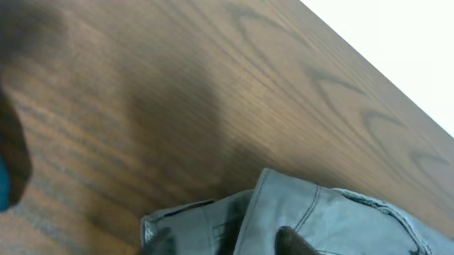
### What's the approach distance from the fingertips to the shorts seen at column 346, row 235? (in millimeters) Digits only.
99

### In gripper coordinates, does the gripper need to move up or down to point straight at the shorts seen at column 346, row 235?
down

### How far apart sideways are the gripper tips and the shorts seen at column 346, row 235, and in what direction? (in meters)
right 0.104

